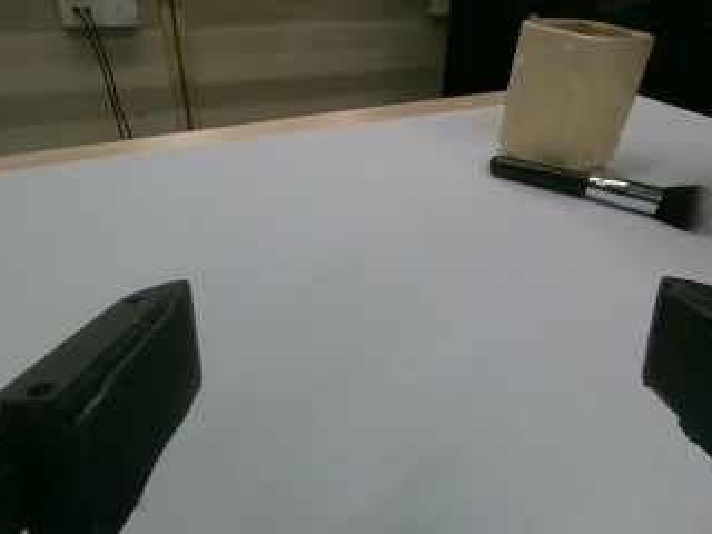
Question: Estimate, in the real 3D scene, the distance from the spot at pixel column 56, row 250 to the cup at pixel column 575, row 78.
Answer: About 36.3 cm, straight-line.

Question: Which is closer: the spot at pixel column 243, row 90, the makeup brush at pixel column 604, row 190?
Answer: That would be the makeup brush at pixel column 604, row 190.

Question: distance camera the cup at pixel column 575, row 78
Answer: Roughly 34.9 cm from the viewpoint.

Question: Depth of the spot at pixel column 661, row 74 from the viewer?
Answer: That's 86.2 cm.

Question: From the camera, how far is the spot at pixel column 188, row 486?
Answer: Estimated at 16.9 cm.

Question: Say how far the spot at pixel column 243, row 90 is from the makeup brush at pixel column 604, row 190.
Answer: Straight line: 137.8 cm.

